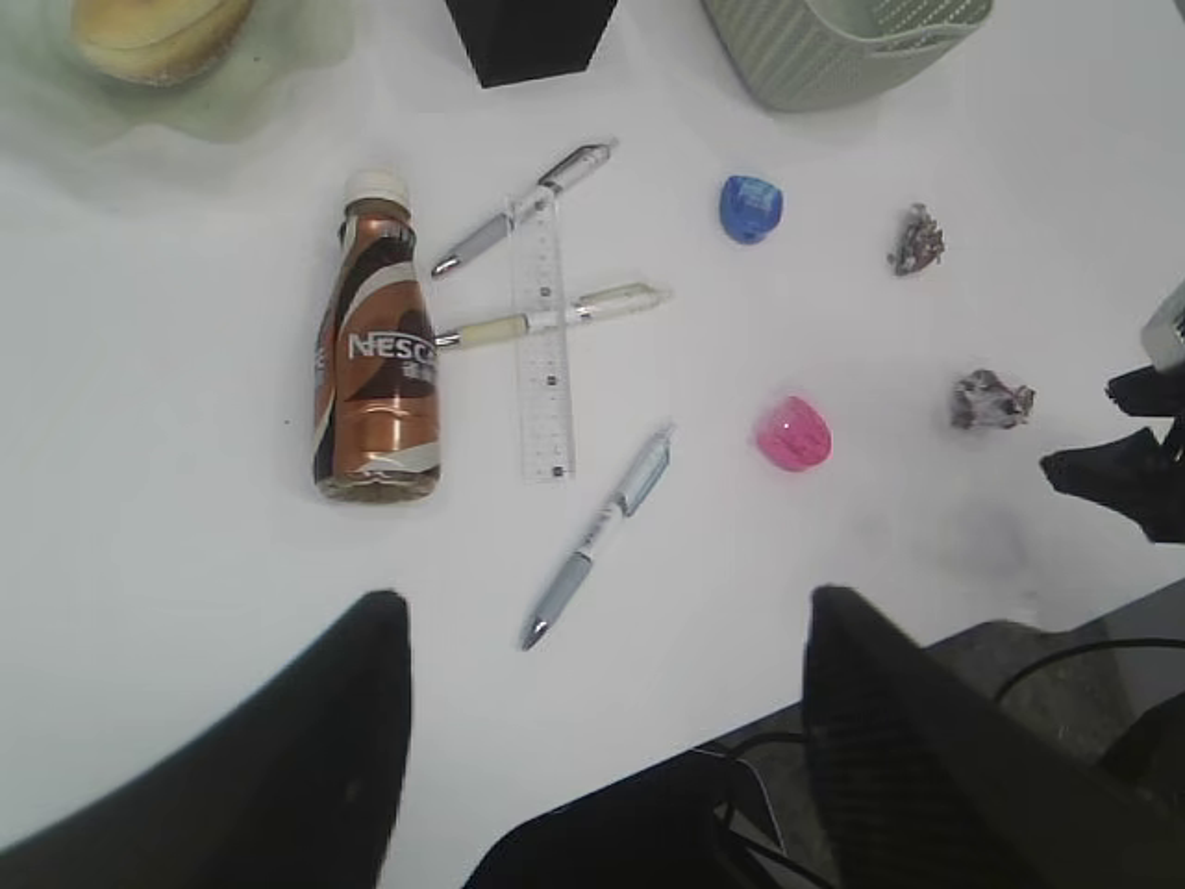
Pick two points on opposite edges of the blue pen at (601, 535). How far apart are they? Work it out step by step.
Real size ≈ 14.5 cm
Edge pixels: (525, 648), (673, 430)
Size in pixels = √((673 − 525)² + (648 − 430)²) = 263 px
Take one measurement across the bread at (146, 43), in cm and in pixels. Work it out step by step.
Real size ≈ 7.3 cm
Edge pixels: (74, 43), (230, 43)
Size in pixels = 230 − 74 = 156 px
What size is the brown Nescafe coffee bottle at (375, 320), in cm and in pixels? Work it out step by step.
Real size ≈ 16.5 cm
Edge pixels: (375, 171), (375, 500)
Size in pixels = 500 − 171 = 329 px
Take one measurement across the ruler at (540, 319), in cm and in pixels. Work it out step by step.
Real size ≈ 15.6 cm
Edge pixels: (534, 203), (550, 480)
Size in pixels = √((550 − 534)² + (480 − 203)²) = 277 px
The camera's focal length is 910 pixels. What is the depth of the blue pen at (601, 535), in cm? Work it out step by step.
Depth = focal length × real size ÷ size in pixels = 910 × 14.5 ÷ 263 = 50.2 cm
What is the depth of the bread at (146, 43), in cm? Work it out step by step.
Depth = focal length × real size ÷ size in pixels = 910 × 7.3 ÷ 156 = 42.6 cm
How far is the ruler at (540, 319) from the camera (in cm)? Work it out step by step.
Depth = focal length × real size ÷ size in pixels = 910 × 15.6 ÷ 277 = 51.2 cm
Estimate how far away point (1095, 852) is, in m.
0.065
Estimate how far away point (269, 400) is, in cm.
44.8
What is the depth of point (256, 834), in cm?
6.9
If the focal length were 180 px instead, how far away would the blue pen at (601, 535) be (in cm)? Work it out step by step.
Depth = focal length × real size ÷ size in pixels = 180 × 14.5 ÷ 263 = 9.9 cm
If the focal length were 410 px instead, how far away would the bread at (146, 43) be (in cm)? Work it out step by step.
Depth = focal length × real size ÷ size in pixels = 410 × 7.3 ÷ 156 = 19.2 cm
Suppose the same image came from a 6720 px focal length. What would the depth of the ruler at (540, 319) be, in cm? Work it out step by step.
Depth = focal length × real size ÷ size in pixels = 6720 × 15.6 ÷ 277 = 378.5 cm
